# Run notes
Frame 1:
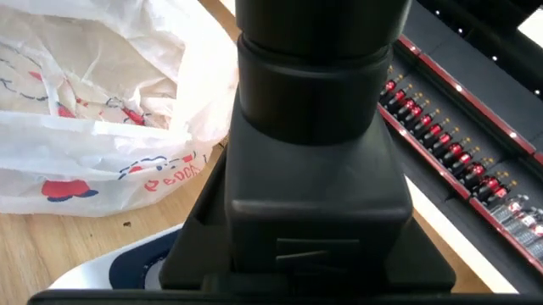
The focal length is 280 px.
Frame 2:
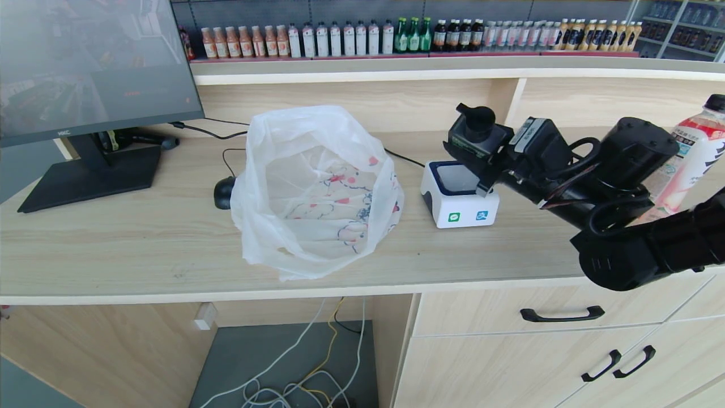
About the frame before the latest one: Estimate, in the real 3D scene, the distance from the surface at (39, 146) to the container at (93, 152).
1.1 inches
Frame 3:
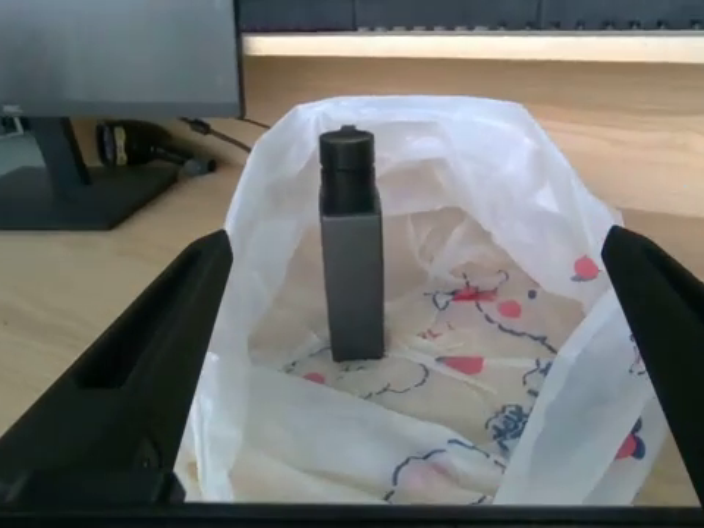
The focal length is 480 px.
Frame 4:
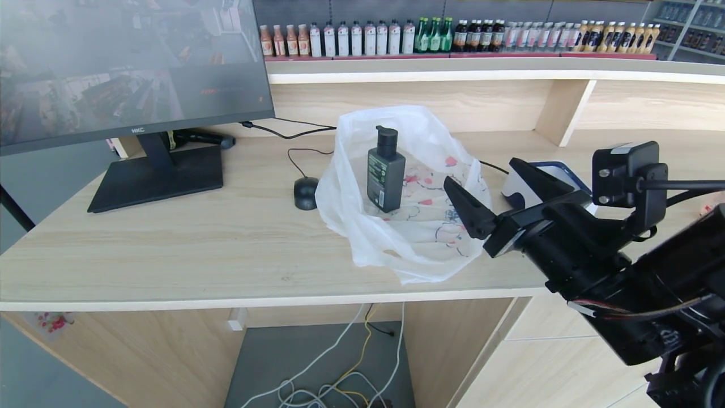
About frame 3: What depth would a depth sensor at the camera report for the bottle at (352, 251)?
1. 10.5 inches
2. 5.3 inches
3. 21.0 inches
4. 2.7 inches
1
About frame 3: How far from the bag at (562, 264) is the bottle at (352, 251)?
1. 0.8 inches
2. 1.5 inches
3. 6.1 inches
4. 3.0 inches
3
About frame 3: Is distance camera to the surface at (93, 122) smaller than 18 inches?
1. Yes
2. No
2
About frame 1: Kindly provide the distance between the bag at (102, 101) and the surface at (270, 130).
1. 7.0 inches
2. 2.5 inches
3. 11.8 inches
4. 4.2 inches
3
